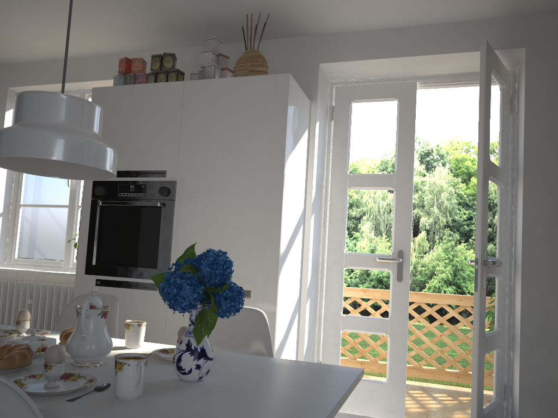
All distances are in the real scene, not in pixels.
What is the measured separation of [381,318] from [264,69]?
1.82 meters

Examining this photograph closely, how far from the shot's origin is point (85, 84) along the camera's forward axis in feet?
13.0

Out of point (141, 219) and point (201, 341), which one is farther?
point (141, 219)

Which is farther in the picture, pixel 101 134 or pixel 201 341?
pixel 101 134

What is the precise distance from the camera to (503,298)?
9.89 feet

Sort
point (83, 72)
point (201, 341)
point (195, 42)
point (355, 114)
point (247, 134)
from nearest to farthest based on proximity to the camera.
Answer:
1. point (201, 341)
2. point (247, 134)
3. point (195, 42)
4. point (83, 72)
5. point (355, 114)

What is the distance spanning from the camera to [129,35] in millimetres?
3479

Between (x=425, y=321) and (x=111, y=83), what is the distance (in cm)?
394

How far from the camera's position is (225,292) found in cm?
131

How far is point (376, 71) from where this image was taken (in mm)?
3351

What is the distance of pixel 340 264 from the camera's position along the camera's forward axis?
3434 mm

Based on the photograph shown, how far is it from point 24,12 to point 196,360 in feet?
10.0

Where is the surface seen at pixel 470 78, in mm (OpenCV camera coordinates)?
(1303, -1020, 3285)

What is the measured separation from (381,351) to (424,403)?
94cm

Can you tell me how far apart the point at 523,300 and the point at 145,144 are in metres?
2.45

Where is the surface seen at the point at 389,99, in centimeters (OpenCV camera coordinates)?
(79, -92, 344)

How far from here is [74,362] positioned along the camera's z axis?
4.60ft

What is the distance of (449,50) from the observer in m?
3.02

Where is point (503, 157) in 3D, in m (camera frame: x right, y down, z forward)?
(1.42, -0.45, 3.06)

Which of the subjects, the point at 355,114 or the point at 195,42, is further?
the point at 355,114

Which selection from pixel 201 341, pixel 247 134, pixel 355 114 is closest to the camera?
pixel 201 341

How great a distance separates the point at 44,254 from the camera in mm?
4090

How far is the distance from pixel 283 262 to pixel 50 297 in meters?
1.96
